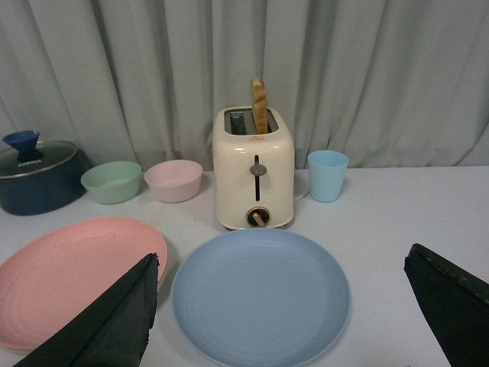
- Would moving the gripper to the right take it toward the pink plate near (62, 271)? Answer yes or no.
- No
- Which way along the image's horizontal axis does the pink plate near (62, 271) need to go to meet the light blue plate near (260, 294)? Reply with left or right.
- Right
